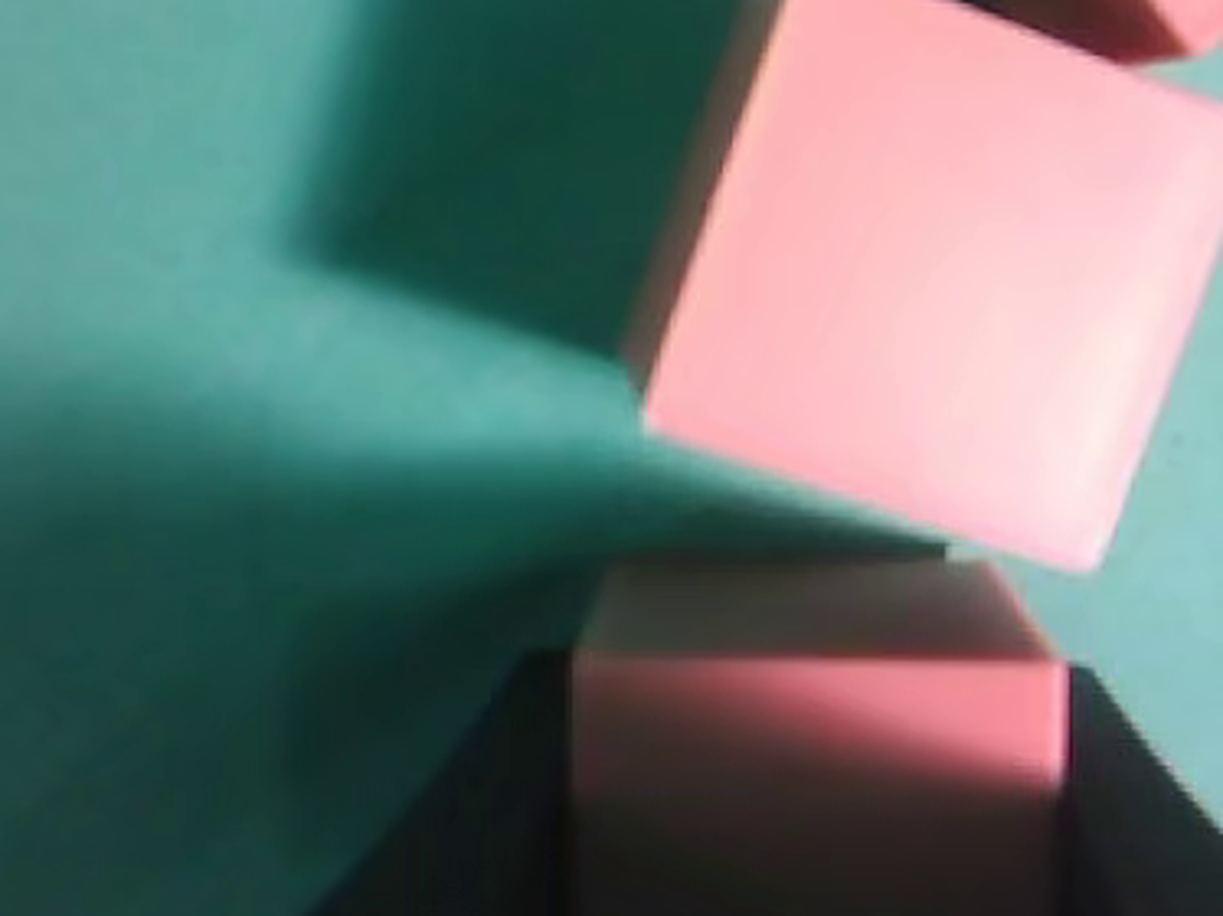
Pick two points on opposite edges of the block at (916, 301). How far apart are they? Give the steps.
Physical span ~ 2.9 cm
Edge pixels: (845, 497), (1017, 30)
Span in pixels = sqrt((1017 - 845)**2 + (497 - 30)**2) = 498 px
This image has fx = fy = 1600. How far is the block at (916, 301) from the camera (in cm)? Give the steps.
Distance = focal length * physical span / span in pixels = 1600 * 2.9 / 498 = 9.3 cm
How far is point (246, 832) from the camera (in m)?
0.12
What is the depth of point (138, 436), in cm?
11.6
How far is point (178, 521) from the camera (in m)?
0.12
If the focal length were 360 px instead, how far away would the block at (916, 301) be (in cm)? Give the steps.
Distance = focal length * physical span / span in pixels = 360 * 2.9 / 498 = 2.1 cm
